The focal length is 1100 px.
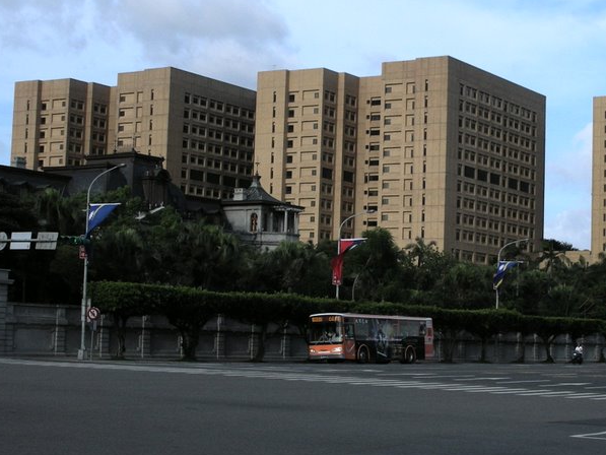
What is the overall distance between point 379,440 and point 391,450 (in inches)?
51.9

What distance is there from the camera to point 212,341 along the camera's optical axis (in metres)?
68.8

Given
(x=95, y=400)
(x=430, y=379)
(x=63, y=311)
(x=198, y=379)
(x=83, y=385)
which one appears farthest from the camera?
(x=63, y=311)

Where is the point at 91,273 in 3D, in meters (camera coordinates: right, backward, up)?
(-12.95, -67.95, -2.83)

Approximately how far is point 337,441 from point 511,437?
10.9 feet

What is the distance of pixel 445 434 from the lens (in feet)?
58.9

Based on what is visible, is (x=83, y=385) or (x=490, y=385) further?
(x=490, y=385)

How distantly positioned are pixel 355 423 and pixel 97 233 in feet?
175

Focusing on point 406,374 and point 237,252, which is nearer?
point 406,374

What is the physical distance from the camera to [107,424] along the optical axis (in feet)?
57.6

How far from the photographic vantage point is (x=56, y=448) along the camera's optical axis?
46.6 feet

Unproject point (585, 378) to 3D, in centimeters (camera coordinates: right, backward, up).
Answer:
(1269, -4901, -678)

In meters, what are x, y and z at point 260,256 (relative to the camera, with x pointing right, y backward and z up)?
(-3.09, -79.94, -2.11)

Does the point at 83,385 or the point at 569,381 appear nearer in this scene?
the point at 83,385

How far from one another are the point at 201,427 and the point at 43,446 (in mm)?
3783

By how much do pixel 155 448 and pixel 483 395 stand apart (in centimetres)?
1755

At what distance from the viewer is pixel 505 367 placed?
64555 millimetres

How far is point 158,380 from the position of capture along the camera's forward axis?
32838mm

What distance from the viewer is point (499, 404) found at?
87.4ft

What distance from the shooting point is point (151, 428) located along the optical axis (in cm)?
1723

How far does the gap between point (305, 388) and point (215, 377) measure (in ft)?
20.7

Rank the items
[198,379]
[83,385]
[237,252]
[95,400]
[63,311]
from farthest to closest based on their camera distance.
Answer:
[237,252], [63,311], [198,379], [83,385], [95,400]

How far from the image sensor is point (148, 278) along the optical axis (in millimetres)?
69081
